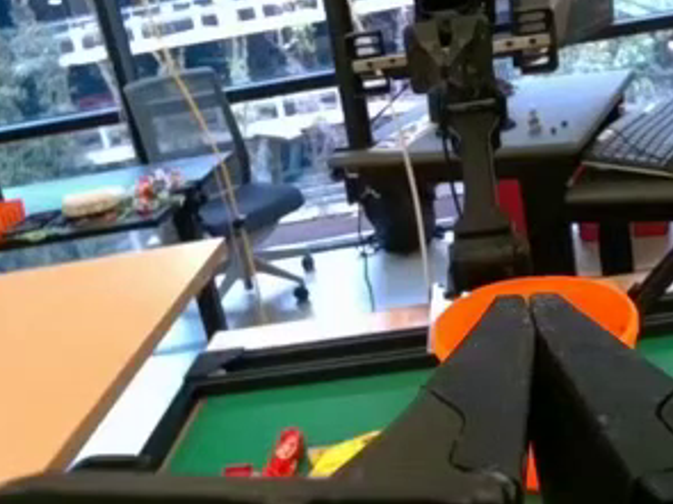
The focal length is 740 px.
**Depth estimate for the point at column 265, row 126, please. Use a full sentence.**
The estimated depth of the point at column 265, row 126 from the camera is 346.9 cm.

